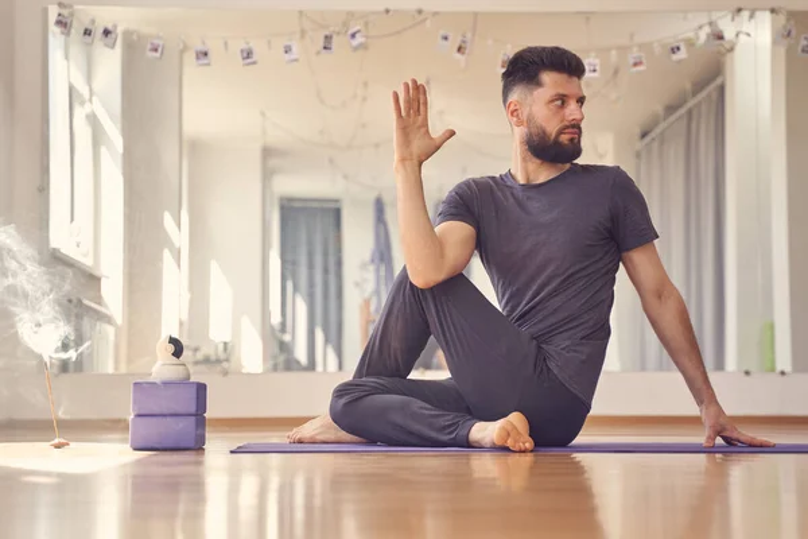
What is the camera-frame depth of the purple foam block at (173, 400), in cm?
288.7
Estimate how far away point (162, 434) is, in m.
2.900
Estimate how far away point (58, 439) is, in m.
3.150
